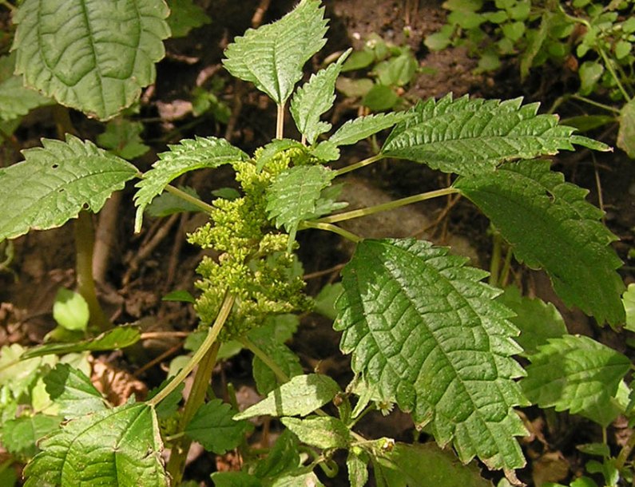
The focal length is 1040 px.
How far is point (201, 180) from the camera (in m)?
0.481
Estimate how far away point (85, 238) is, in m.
0.438
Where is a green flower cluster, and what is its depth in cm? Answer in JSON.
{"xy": [248, 254], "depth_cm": 32.9}
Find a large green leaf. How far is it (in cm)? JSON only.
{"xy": [435, 344], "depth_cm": 30.2}
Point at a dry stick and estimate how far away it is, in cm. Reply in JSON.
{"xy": [105, 235], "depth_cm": 47.9}
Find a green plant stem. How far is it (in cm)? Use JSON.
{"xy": [386, 205], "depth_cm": 33.2}
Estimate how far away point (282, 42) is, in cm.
34.9
